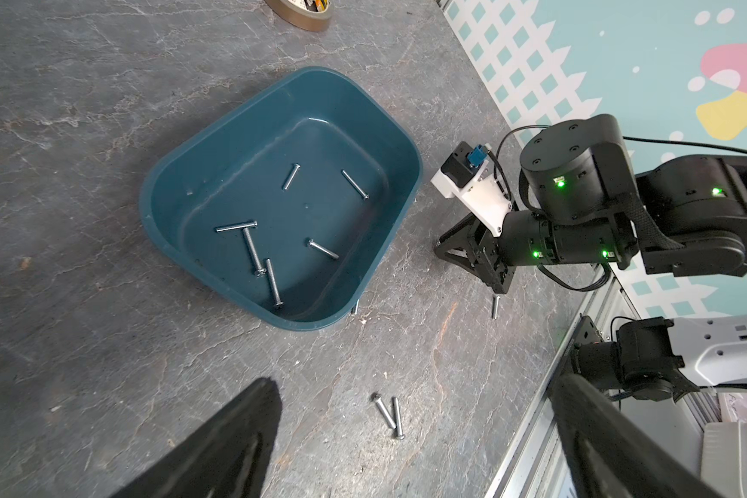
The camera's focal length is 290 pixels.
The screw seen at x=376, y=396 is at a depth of 0.280 meters.
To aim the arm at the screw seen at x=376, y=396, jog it 0.035 meters left and 0.172 meters down.
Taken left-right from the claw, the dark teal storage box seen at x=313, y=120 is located 0.119 meters left.
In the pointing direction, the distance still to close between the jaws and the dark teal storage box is 0.304 meters.
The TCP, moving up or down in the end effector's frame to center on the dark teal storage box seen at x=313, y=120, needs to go 0.044 meters up.
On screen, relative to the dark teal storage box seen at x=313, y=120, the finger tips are lower.
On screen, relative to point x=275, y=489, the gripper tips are higher.
